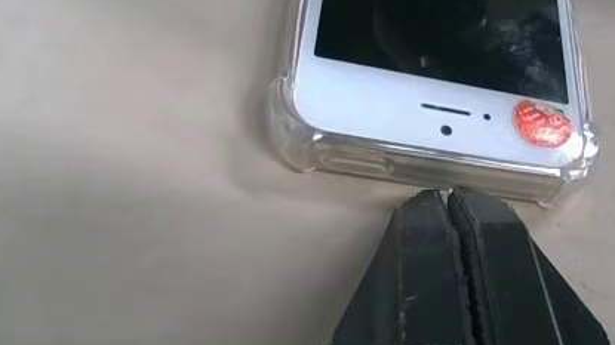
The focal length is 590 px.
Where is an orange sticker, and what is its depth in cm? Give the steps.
Position in the image: (543, 123)
Opposite edges: (515, 118), (571, 135)
Apparent span = sqrt((571 - 515)^2 + (135 - 118)^2) = 59 px
Physical span: about 1.1 cm
Distance = focal length * physical span / apparent span = 590 * 1.1 / 59 = 11.0 cm
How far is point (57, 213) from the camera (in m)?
0.091
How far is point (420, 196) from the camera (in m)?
0.095
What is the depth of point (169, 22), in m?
0.112
